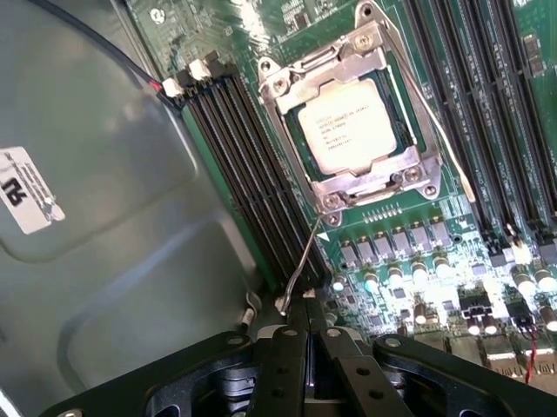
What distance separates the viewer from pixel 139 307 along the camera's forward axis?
15.2 cm

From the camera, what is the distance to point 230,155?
0.209 metres

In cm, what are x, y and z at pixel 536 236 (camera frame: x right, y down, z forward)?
(12.5, 1.2, 16.4)

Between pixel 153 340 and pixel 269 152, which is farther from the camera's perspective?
pixel 269 152

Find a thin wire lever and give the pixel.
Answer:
[305,256]

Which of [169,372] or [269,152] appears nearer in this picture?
[169,372]

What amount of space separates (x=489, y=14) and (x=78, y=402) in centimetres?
19.8

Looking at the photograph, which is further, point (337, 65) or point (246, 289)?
point (246, 289)

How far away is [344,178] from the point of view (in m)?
0.189

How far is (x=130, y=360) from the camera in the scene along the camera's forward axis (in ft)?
0.465

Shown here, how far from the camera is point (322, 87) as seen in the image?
0.175 metres

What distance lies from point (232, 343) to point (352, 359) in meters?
0.035

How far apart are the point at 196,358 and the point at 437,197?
0.490 feet

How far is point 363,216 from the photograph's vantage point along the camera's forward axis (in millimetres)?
201

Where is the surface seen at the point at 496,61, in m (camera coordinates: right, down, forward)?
(0.097, -0.068, 0.151)

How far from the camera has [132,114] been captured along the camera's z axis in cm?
18.2

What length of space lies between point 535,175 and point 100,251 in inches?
7.97

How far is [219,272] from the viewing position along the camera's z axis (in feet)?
0.694

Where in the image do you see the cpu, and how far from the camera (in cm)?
(348, 128), 17.7 cm
